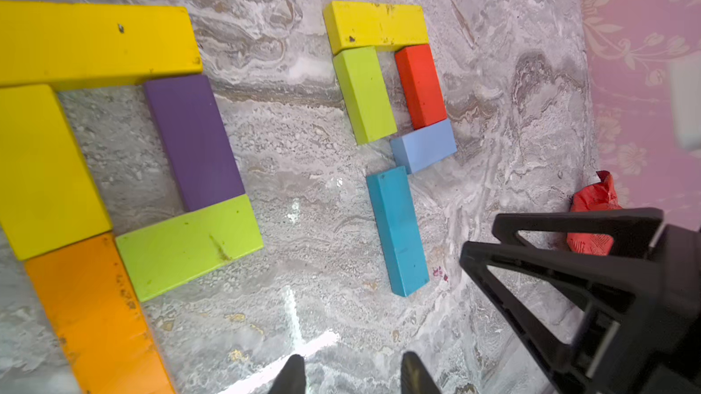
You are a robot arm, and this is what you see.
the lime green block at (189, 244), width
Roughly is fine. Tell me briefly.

3cm, roughly.

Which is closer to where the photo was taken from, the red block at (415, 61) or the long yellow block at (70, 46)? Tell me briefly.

Pretty sure it's the long yellow block.

